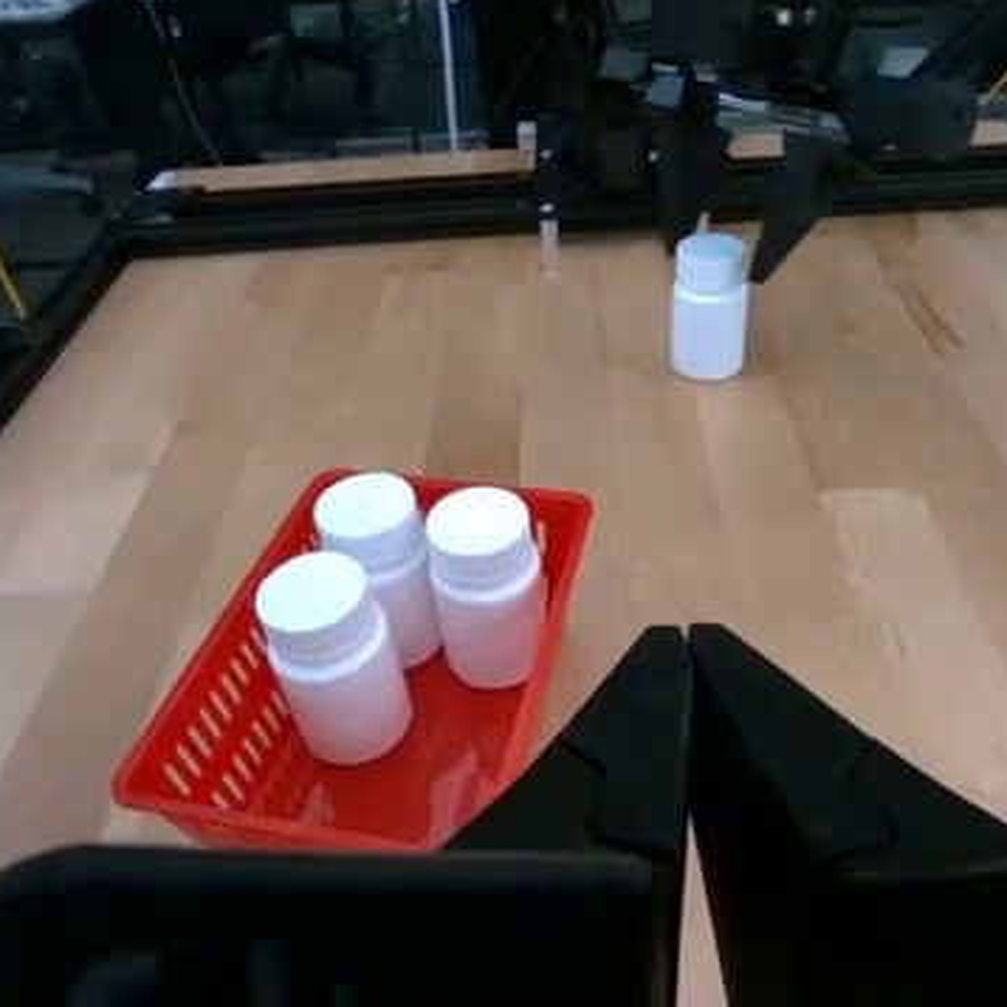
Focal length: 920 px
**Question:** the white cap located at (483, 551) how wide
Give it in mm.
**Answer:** 35 mm

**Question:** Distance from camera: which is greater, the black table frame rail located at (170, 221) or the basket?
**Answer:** the black table frame rail

